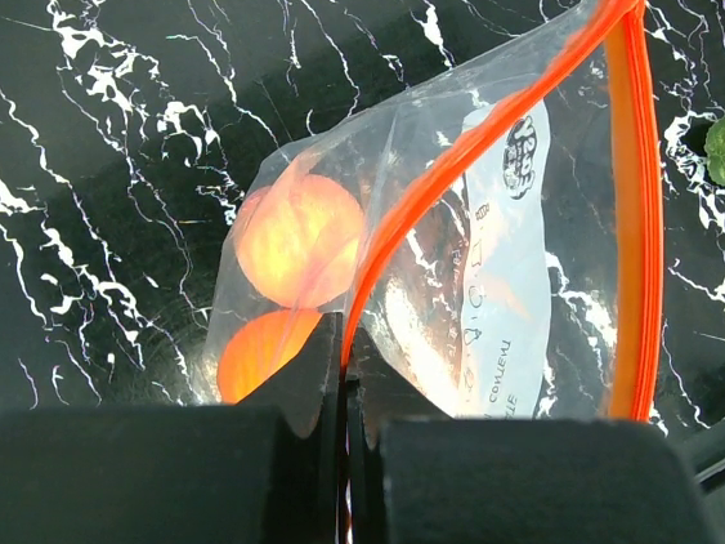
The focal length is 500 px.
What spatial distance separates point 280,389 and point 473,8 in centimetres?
35.5

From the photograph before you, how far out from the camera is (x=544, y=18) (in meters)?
0.363

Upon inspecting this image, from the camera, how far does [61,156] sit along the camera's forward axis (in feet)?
1.101

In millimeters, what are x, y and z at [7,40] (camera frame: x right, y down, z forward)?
(-242, -157, 331)

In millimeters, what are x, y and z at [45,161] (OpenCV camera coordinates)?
(-216, -75, 335)

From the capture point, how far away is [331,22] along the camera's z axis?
350mm

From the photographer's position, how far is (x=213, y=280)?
0.346 m

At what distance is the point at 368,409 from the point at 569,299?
0.219 meters

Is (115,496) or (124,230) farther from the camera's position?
(124,230)

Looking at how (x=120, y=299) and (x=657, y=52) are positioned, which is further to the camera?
(x=657, y=52)

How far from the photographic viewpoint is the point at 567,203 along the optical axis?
26.4cm

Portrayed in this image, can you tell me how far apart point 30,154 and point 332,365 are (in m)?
0.335

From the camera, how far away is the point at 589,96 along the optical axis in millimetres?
262

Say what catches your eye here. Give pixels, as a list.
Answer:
- zip-top bag (505, 249)
- zipper (634, 210)

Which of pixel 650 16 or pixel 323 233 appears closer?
pixel 323 233

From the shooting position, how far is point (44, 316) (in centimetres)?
33.6

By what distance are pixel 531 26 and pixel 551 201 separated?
174 millimetres

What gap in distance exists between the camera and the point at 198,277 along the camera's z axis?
0.345m
